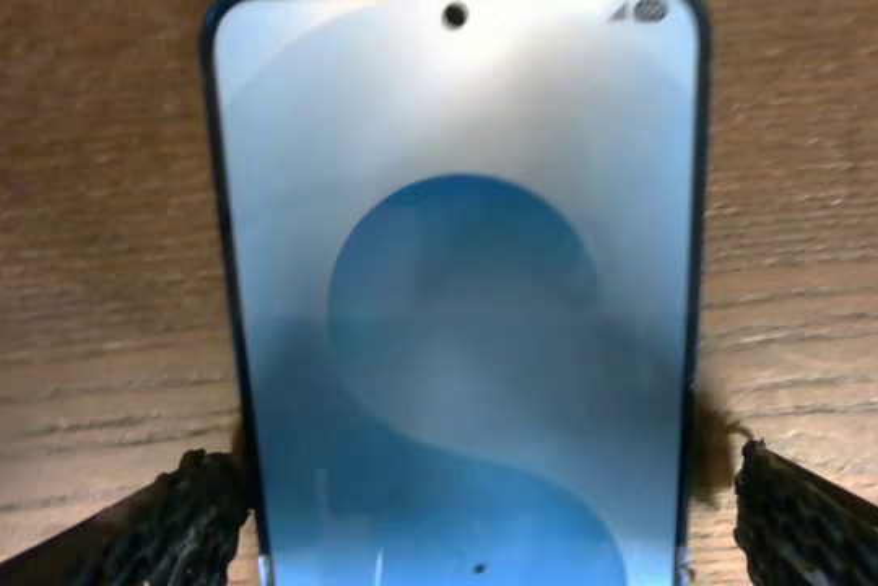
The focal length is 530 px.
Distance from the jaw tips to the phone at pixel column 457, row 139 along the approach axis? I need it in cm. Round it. 2 centimetres
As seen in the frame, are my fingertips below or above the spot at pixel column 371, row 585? above
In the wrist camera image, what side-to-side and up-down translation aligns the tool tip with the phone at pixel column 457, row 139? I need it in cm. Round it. 1 centimetre to the left, then 6 centimetres up
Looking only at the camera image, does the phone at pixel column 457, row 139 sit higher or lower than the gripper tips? higher
